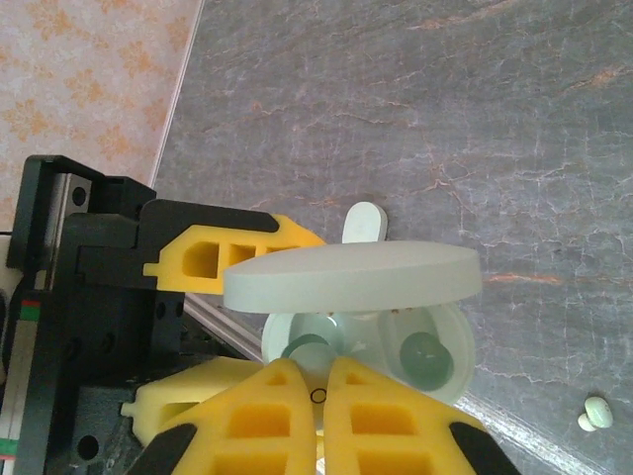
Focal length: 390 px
1. How far is the wireless bluetooth earbuds located at (309,346) from me, looking through this camera? Give it in centimetres.
10.2 cm
2. Which is further into the scene, point (382,336) or point (575,424)?
point (575,424)
3. From the camera's point of view, which is nearer: point (479,135) or the pale green charging case located at (449,346)?
the pale green charging case located at (449,346)
4. Is the camera more than 40 cm away from point (542,280)?
no
5. Report the depth difference of point (165,303) with respect to point (269,237). Give it in centimetres.
2.9 cm
